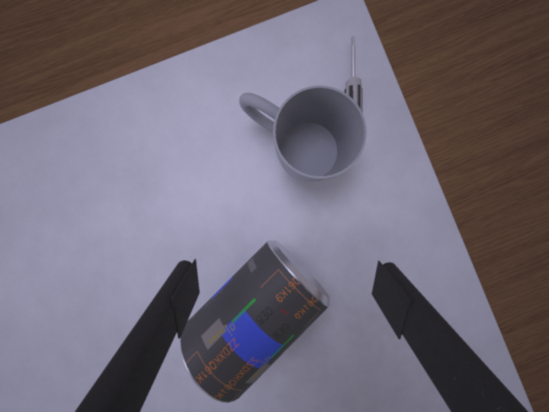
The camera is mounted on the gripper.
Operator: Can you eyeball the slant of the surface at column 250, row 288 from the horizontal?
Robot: Around 39°
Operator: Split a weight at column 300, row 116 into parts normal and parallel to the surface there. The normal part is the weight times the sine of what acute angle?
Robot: Around 7°
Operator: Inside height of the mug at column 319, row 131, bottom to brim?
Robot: Around 5.6 cm
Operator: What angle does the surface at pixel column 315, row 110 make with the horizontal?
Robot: Around 84°
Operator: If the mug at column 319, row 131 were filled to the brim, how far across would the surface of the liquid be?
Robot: Around 6.9 cm
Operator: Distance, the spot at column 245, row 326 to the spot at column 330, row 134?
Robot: Around 19.0 cm
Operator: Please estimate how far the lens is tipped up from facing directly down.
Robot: Around 1°
